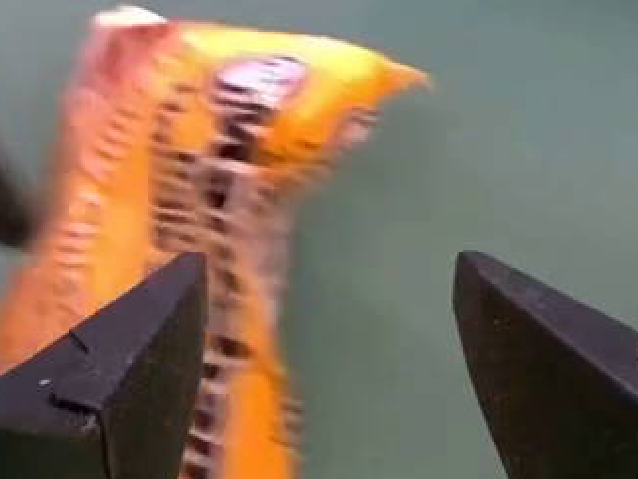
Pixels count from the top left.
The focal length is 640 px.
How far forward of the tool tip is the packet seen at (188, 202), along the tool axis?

3.0 cm

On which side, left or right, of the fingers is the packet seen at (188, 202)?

Left

